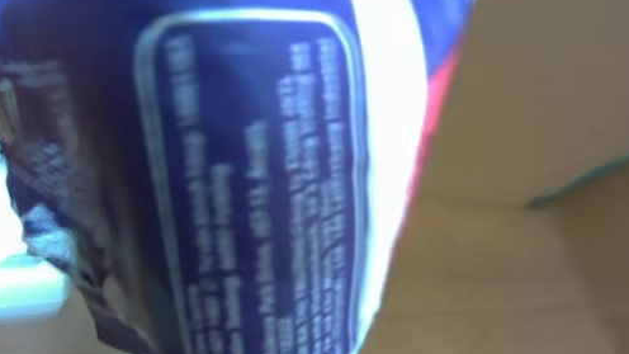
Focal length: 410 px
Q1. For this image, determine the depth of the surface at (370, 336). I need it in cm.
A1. Roughly 46.2 cm.

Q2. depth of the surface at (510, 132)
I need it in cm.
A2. Close to 53.7 cm.

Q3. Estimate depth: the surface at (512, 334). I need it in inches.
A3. Roughly 22.1 in from the viewpoint.

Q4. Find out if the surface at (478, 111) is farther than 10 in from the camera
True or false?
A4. true

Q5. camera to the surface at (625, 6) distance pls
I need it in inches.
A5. I'd estimate 15.4 in.

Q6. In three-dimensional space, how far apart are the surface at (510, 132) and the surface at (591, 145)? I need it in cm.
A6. Around 15.7 cm, point to point.

